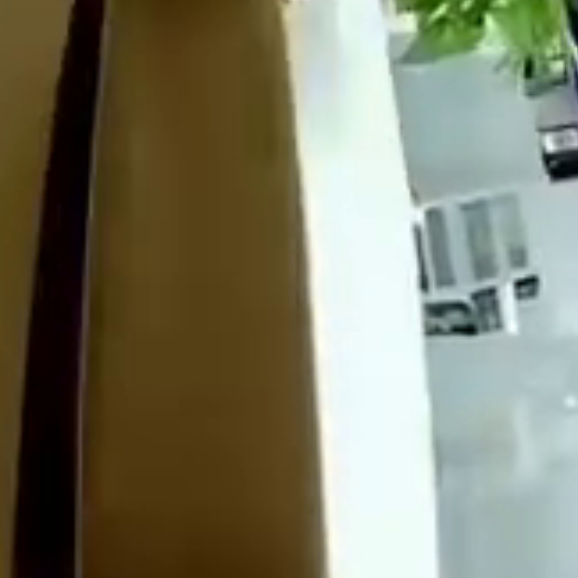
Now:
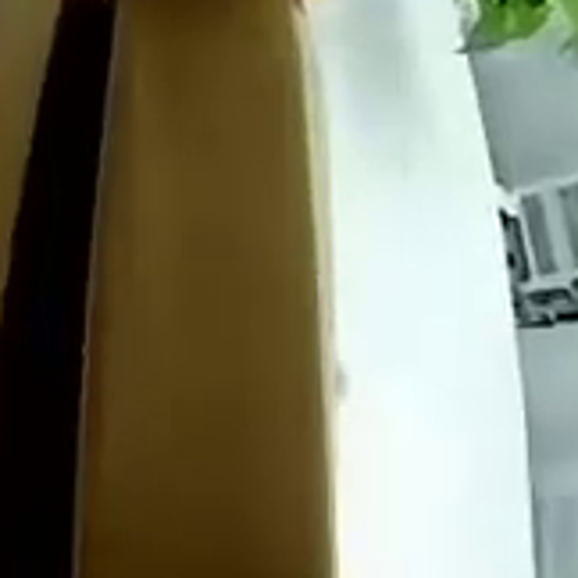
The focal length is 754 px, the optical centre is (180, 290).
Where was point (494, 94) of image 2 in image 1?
[409, 109]
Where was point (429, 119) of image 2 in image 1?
[353, 128]
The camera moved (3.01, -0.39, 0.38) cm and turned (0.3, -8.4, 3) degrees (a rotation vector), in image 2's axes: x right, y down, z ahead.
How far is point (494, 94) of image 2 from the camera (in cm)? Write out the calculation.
Same point in image 1: (409, 109)
Lens distortion: too large to triangulate
Depth ≈ 169.1 cm
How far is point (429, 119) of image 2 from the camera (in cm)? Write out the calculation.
Same point in image 1: (353, 128)
Lens distortion: too large to triangulate
Depth ≈ 83.3 cm
